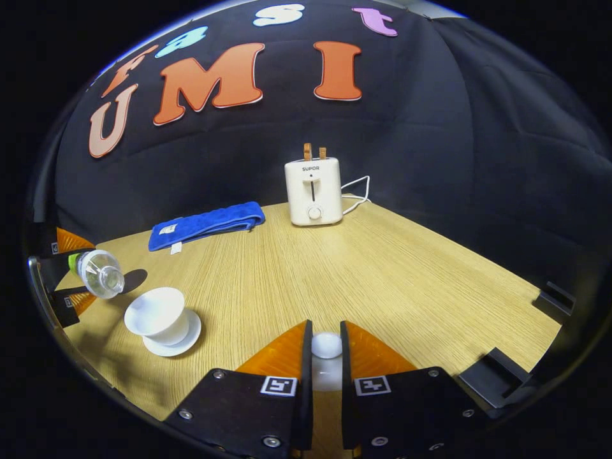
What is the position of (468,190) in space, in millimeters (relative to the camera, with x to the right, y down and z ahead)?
(611, -175, 587)

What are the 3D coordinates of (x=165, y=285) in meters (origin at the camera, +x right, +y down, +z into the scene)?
(-0.260, 0.111, 0.296)

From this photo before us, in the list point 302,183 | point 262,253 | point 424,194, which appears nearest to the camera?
point 262,253

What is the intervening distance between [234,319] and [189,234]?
0.389 meters

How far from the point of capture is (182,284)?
0.992ft

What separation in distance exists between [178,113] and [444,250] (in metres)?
0.868

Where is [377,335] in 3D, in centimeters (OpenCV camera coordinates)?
(7.1, 12.2, 17.4)

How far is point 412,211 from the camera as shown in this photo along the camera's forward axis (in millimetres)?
760

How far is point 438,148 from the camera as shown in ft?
1.987

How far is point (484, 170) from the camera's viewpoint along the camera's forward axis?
51.1 centimetres

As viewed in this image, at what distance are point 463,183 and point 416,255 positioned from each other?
0.547 m

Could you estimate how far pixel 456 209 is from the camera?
641mm

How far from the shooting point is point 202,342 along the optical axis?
178 millimetres

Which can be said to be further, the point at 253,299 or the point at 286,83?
the point at 286,83

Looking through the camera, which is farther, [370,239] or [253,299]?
[370,239]

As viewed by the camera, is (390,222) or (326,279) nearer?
(326,279)

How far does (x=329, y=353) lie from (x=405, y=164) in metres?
0.810

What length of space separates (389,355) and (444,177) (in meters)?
0.792

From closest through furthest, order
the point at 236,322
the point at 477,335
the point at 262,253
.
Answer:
the point at 477,335, the point at 236,322, the point at 262,253

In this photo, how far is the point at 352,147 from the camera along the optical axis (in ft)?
2.287

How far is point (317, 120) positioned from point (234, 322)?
70.6 cm

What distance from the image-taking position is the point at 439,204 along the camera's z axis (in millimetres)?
682

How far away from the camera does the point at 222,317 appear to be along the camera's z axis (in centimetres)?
22.3
